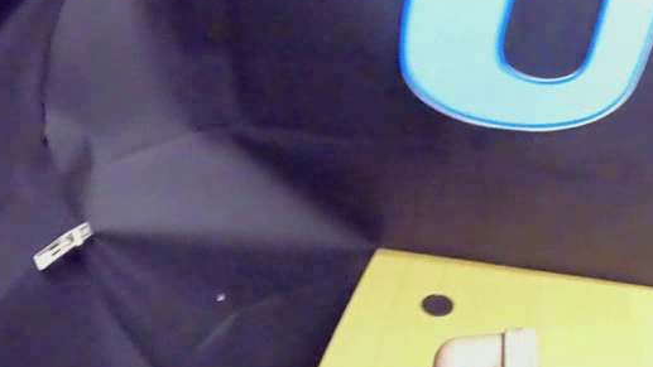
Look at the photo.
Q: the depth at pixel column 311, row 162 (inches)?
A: 24.7 in
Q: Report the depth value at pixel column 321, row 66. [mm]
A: 523 mm
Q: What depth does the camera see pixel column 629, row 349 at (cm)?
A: 41.5 cm
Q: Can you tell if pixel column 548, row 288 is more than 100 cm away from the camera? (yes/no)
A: No
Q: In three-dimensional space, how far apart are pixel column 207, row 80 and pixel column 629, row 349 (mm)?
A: 778 mm
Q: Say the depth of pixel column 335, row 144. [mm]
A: 592 mm
